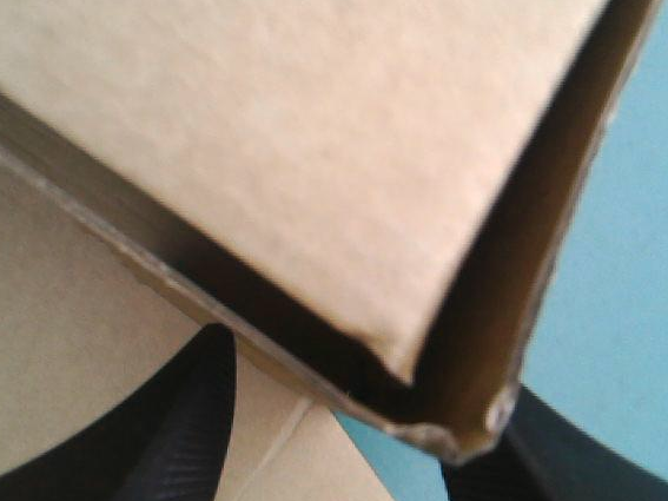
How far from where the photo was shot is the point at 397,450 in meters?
0.25

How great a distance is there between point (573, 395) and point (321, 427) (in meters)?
0.11

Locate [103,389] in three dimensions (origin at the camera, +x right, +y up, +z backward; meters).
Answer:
(-0.093, -0.056, -0.239)

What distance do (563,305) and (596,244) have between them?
0.112 feet

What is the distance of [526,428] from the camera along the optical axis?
0.08 metres

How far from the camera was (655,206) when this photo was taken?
281 mm

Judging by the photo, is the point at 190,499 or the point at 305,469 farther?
the point at 305,469

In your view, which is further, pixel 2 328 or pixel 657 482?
pixel 2 328

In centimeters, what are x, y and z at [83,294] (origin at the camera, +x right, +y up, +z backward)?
(-10.4, -1.8, -24.4)

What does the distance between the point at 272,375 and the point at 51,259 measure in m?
0.10

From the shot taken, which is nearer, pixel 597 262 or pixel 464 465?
pixel 464 465

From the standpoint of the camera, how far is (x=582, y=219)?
27.6cm

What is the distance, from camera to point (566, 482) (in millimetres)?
70

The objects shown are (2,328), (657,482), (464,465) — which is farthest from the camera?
(2,328)

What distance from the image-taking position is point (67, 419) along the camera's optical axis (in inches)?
9.25

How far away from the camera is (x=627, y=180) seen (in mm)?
282

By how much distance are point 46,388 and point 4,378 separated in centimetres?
1.7

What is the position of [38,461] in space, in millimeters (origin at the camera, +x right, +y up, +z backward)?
(-36, -26, -73)

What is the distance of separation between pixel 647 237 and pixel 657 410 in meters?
0.08

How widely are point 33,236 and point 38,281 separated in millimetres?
19

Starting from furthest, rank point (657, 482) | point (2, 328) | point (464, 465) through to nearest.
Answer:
1. point (2, 328)
2. point (464, 465)
3. point (657, 482)

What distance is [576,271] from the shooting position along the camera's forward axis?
271mm

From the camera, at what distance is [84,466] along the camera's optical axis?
0.07m
